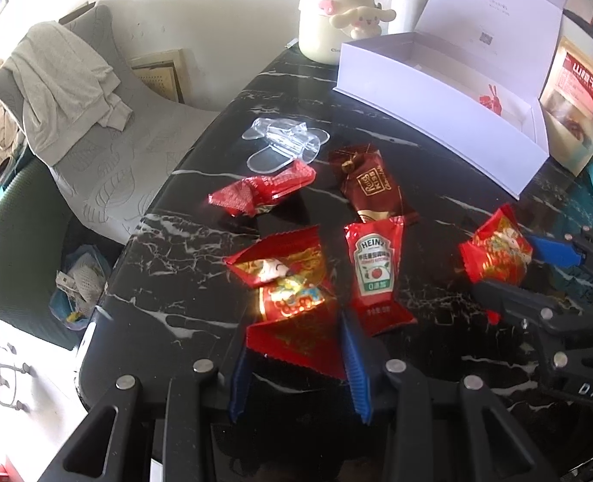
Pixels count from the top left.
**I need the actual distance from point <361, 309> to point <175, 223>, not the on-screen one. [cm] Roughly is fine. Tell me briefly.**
Somewhere around 13 centimetres.

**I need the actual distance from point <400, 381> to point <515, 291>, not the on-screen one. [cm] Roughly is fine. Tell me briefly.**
Somewhere around 9 centimetres.

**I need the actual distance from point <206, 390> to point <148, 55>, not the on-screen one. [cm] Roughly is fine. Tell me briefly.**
Somewhere around 101 centimetres.

